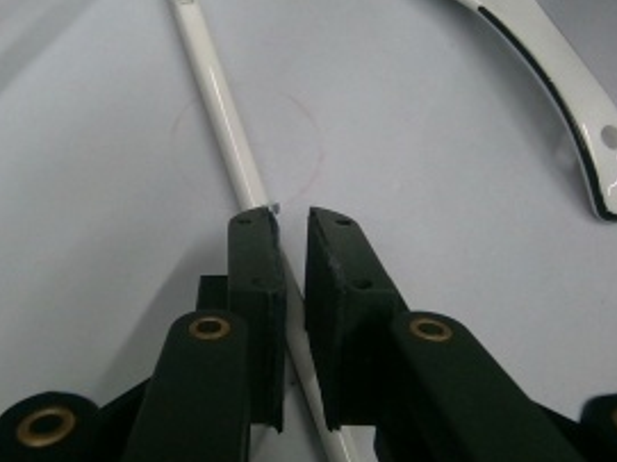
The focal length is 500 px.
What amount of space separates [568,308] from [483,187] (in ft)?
0.116

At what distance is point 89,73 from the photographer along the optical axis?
0.129 metres

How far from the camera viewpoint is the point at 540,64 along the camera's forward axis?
14.1cm

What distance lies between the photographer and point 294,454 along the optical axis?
97mm

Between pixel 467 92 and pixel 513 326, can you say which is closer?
pixel 513 326

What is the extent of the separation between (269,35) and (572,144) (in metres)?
0.092

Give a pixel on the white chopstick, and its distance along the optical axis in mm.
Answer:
(219, 94), 132 mm

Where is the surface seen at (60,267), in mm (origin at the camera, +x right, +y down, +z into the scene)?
(-57, 8, 108)

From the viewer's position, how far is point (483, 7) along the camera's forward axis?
150 millimetres

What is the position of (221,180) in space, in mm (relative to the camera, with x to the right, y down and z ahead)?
(-22, -13, 124)

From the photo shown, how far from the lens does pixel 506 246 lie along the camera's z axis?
13.1 centimetres

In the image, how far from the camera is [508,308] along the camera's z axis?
0.410 feet

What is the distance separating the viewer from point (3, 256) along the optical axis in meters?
0.106

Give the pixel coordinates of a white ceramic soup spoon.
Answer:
(549, 71)

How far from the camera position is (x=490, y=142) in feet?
0.471

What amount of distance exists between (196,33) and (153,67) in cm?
1.7

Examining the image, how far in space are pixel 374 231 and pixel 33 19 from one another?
11.4 cm

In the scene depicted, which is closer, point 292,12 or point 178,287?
point 178,287
